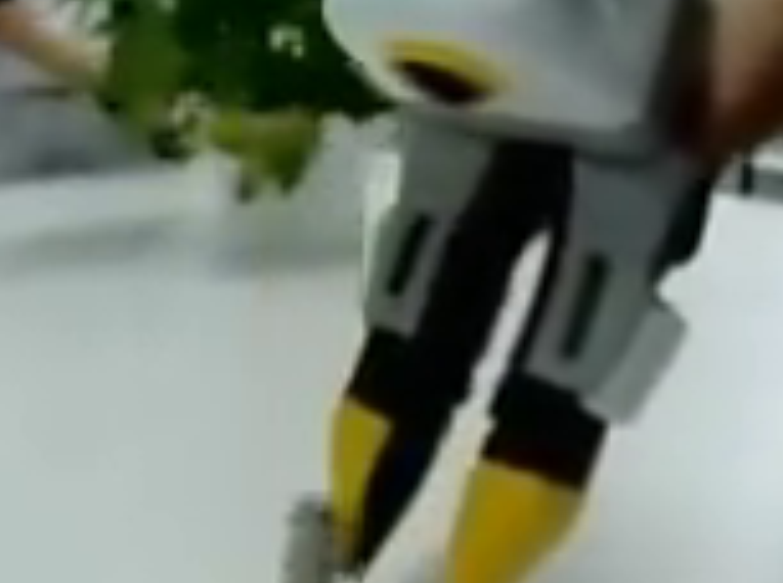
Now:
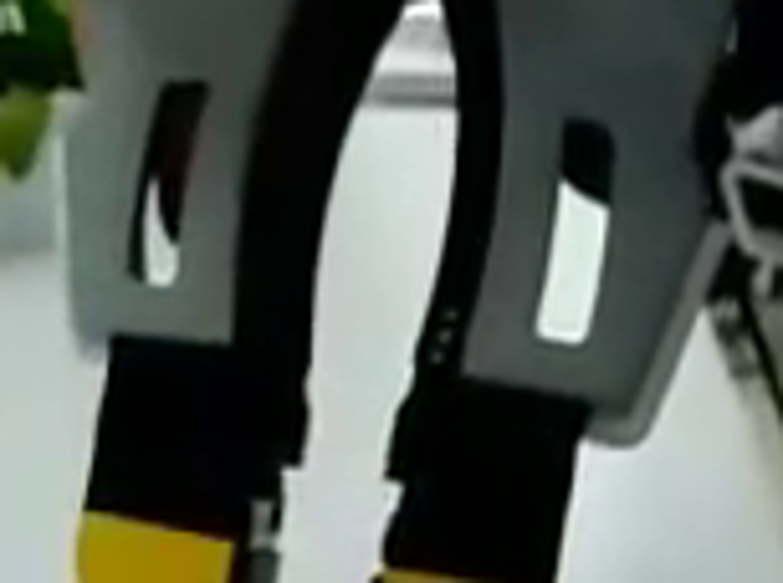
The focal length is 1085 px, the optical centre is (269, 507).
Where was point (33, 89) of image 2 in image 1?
[308, 110]
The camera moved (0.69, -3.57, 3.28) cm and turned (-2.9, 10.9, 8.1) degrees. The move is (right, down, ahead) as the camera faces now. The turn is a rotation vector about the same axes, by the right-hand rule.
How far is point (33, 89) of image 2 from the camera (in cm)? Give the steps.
Same point in image 1: (308, 110)
Lens distortion: too large to triangulate
Estimated depth ≈ 79.5 cm
